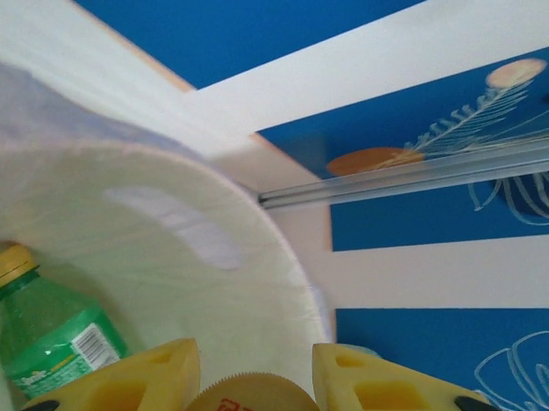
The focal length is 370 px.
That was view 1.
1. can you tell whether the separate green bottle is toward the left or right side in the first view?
left
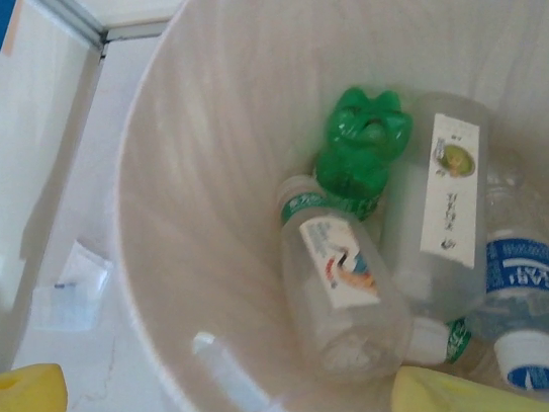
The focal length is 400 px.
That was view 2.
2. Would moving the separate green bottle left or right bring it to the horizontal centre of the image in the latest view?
left
